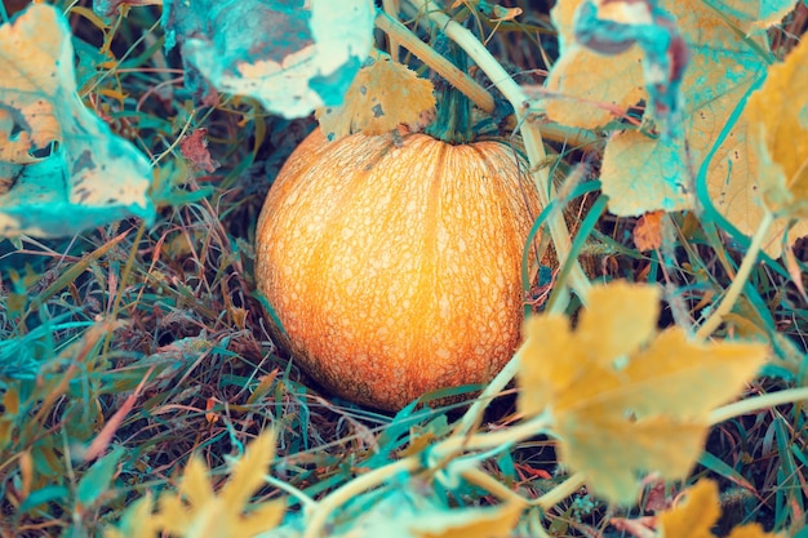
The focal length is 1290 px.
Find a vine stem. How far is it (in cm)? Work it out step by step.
Position in the image: (466, 80)
Edges: (376, 23), (587, 145)
Apparent span = sqrt((587 - 376)^2 + (145 - 23)^2) = 244 px
True span: about 21.9 cm
Distance = focal length * true span / apparent span = 1290 * 21.9 / 244 = 115.8 cm
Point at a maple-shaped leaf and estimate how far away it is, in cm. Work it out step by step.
Position in the image: (627, 387)
Edges: (522, 372), (731, 398)
Apparent span = sqrt((731 - 522)^2 + (398 - 372)^2) = 211 px
True span: about 12.8 cm
Distance = focal length * true span / apparent span = 1290 * 12.8 / 211 = 78.3 cm
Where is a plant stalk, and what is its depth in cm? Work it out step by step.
Position in the image: (737, 280)
Edges: (705, 338), (772, 216)
Apparent span = sqrt((772 - 705)^2 + (338 - 216)^2) = 139 px
True span: about 9.7 cm
Distance = focal length * true span / apparent span = 1290 * 9.7 / 139 = 90.0 cm
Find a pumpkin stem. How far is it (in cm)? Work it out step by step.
Position in the image: (452, 99)
Edges: (449, 39), (453, 143)
Apparent span = sqrt((453 - 449)^2 + (143 - 39)^2) = 104 px
True span: about 9.8 cm
Distance = focal length * true span / apparent span = 1290 * 9.8 / 104 = 121.6 cm
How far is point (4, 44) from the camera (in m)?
1.006
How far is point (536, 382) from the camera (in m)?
0.782
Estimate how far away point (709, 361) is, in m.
0.778
